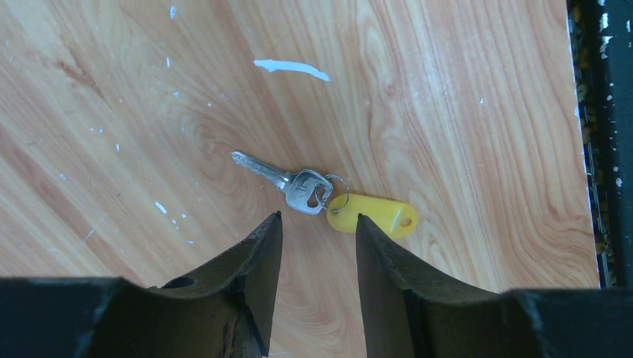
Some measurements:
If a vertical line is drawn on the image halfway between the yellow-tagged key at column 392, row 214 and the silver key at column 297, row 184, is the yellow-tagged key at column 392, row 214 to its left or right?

right

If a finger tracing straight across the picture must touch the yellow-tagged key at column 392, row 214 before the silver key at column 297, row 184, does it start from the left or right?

right

